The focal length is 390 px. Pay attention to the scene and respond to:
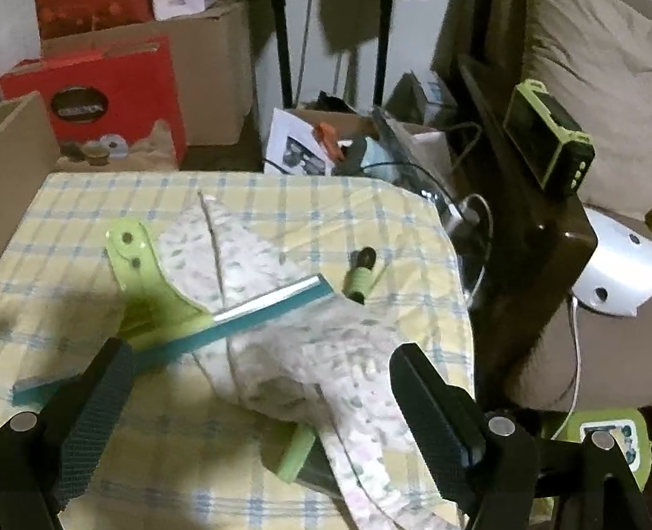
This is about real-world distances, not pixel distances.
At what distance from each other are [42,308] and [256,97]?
794 mm

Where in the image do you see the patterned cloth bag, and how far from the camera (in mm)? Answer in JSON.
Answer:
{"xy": [294, 356], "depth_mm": 214}

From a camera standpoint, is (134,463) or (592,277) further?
(592,277)

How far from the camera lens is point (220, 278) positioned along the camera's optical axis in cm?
27.5

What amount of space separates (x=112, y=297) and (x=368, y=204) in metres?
0.236

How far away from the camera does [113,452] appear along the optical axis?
188 mm

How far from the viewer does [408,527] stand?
16.4 centimetres

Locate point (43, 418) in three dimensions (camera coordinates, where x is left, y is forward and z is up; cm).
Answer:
(5.9, 6.3, -3.5)

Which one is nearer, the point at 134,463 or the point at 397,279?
the point at 134,463

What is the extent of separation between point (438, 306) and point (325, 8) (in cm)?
88.6

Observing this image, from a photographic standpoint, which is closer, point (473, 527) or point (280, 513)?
point (473, 527)

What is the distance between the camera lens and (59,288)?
0.260 metres

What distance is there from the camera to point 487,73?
0.740 m

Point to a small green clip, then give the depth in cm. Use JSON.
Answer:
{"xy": [361, 284], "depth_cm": 28.2}

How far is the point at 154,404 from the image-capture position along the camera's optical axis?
0.703ft

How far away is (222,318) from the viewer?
0.249 m

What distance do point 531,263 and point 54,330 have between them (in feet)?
1.595

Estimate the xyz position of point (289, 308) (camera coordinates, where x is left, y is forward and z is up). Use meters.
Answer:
(0.024, 0.255, -0.028)

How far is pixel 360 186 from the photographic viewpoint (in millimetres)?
371
